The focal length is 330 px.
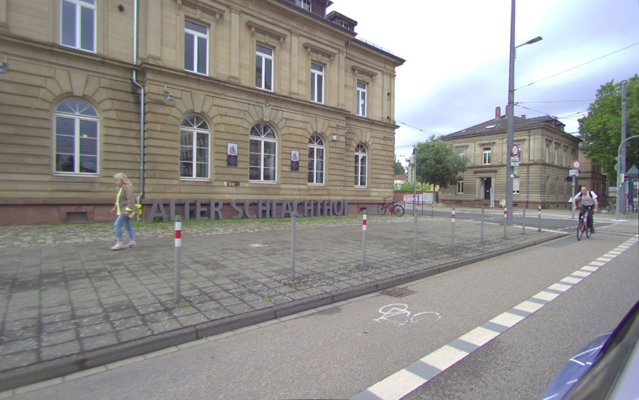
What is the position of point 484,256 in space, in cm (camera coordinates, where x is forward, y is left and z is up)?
(805, -413, -142)

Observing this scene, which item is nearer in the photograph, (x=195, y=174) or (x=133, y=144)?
(x=133, y=144)

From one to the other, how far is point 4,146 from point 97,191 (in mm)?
2871

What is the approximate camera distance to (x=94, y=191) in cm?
1216

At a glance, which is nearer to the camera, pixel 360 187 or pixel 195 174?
pixel 195 174

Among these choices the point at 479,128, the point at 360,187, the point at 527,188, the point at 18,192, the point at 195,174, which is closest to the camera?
the point at 18,192

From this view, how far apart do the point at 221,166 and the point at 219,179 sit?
1.84ft

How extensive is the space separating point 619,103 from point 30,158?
2302 inches

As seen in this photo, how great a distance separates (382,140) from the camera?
72.4ft

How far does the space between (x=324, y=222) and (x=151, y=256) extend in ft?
28.3

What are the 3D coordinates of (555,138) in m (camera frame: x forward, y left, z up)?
(42.29, -30.82, 7.11)

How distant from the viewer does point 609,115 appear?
41.8 meters

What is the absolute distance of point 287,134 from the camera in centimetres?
1678

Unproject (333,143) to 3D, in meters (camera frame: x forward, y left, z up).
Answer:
(18.70, -1.03, 2.88)

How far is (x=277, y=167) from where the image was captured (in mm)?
16710

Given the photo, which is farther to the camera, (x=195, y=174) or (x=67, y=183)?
(x=195, y=174)

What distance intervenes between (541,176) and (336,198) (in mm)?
33016

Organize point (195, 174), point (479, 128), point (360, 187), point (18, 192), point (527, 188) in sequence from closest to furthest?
point (18, 192) < point (195, 174) < point (360, 187) < point (527, 188) < point (479, 128)

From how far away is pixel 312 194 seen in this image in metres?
17.8

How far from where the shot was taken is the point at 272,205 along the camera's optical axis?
15721mm

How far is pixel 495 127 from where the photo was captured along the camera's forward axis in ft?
144

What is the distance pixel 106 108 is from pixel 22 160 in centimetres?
310

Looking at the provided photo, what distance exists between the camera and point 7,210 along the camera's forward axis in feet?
35.0
